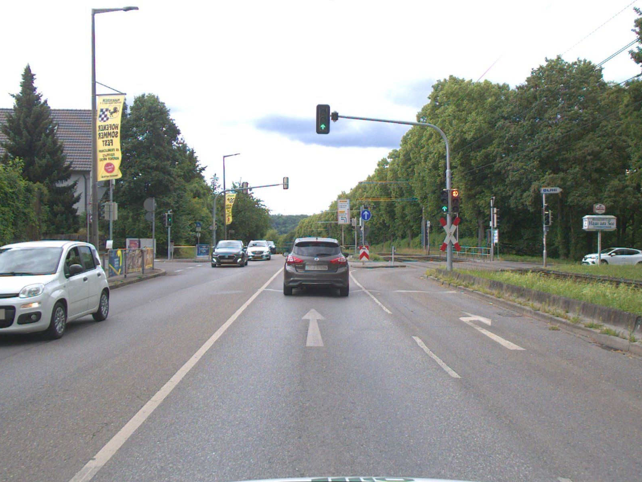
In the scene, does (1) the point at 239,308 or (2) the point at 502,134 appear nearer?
(1) the point at 239,308

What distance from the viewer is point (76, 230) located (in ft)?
160

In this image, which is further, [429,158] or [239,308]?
[429,158]

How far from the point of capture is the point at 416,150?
70219 mm

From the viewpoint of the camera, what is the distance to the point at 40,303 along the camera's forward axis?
1034 centimetres

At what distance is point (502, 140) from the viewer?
162 ft

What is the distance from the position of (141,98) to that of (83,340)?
43.3m

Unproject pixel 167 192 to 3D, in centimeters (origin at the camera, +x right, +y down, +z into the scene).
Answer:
(-1182, -355, 5016)

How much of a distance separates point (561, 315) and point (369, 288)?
8.29 m

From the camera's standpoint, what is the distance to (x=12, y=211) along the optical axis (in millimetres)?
24142

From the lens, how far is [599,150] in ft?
145

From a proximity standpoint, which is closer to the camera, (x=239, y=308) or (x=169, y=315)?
(x=169, y=315)

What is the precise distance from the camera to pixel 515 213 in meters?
51.5

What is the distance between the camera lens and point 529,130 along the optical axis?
47.6m

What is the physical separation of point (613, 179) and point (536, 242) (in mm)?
8439

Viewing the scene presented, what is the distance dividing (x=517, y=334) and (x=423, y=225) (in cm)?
6534

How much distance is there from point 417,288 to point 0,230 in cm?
1440

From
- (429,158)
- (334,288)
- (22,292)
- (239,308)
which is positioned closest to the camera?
(22,292)

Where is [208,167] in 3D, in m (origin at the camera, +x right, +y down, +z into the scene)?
(-13.11, -8.18, 75.44)

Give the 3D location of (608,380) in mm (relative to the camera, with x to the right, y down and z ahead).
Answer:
(3141, 1456, 7061)

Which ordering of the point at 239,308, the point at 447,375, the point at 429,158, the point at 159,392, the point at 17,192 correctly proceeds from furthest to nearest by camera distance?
the point at 429,158 → the point at 17,192 → the point at 239,308 → the point at 447,375 → the point at 159,392

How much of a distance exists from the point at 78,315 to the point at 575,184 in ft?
133

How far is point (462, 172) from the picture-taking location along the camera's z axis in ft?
176
